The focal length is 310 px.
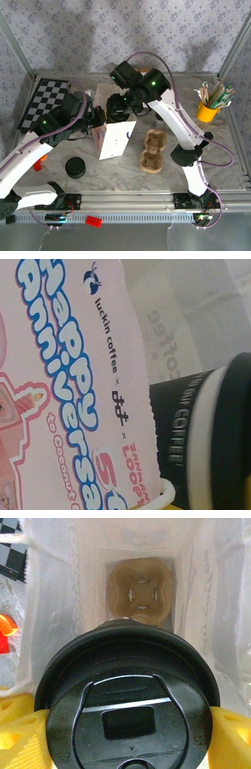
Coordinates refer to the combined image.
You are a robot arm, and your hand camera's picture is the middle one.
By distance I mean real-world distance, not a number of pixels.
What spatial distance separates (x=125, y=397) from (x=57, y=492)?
5.6 centimetres

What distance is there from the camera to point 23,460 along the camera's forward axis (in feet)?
0.471

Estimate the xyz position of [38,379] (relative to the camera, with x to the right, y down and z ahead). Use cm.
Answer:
(-3.5, -0.2, 12.8)

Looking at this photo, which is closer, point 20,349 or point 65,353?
point 65,353

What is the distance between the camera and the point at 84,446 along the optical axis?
109 mm

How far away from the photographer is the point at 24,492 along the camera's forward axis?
14.5cm

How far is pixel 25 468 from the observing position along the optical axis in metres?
0.143

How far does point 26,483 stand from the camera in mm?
143

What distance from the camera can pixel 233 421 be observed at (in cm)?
8.9

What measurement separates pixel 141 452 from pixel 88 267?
0.061 m

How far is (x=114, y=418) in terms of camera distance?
97 mm

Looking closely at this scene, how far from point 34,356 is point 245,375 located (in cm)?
8.1

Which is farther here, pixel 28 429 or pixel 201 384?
pixel 28 429

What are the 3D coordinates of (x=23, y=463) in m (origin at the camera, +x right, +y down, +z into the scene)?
(-0.047, 0.036, 0.144)

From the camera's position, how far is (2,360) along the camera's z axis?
0.489 ft

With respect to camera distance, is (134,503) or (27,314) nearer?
(134,503)

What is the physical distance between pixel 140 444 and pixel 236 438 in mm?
28
